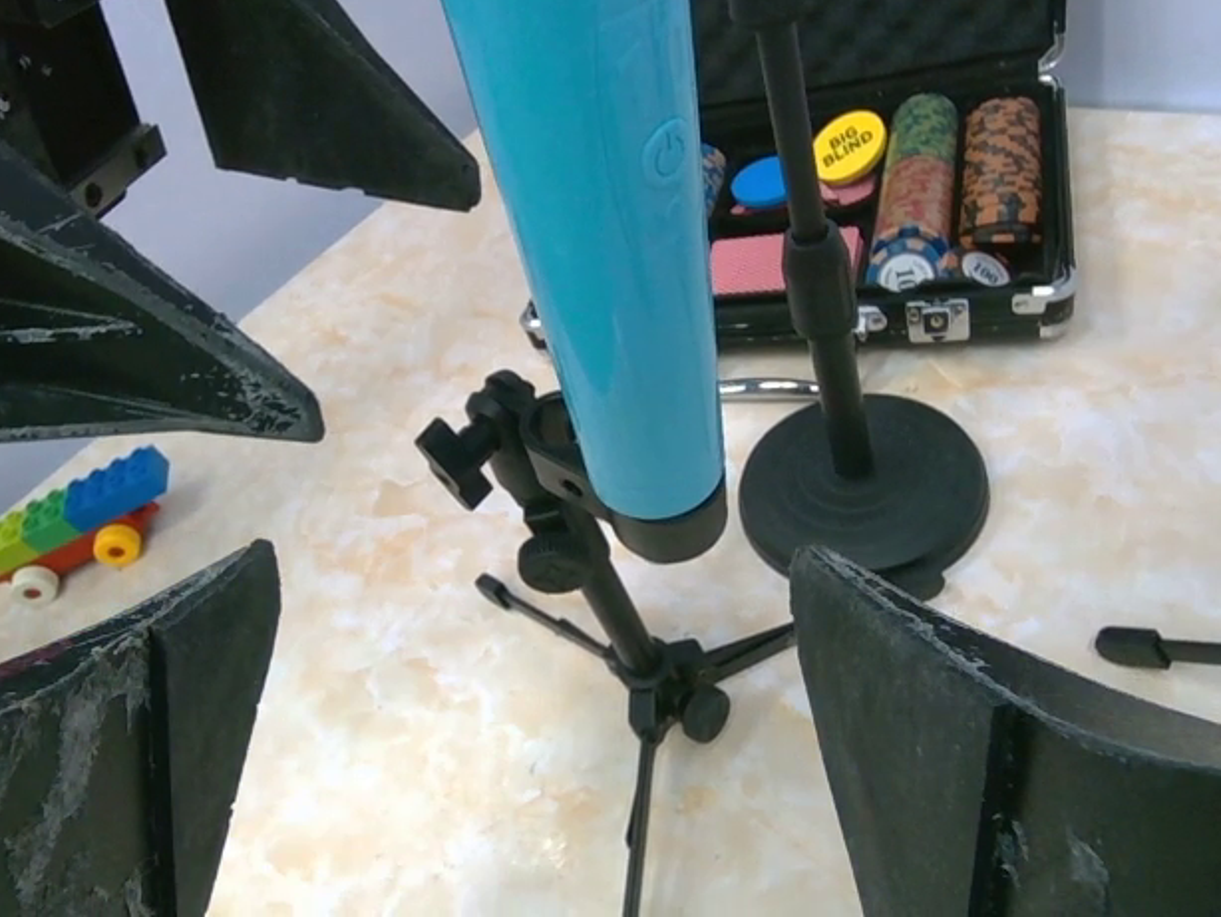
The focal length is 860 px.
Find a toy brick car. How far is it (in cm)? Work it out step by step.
Position in the image: (80, 528)
Endpoints: (64, 489), (97, 559)
Apparent span = sqrt((97 - 64)^2 + (559 - 489)^2) = 77 px
Physical span: about 5.2 cm
Depth = focal length * physical span / apparent span = 860 * 5.2 / 77 = 58.1 cm
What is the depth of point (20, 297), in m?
0.153
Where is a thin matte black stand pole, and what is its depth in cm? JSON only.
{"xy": [864, 484], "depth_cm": 38.3}
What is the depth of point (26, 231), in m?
0.136
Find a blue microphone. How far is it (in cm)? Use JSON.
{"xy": [571, 32], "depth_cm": 11.0}
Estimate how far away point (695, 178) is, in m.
0.134
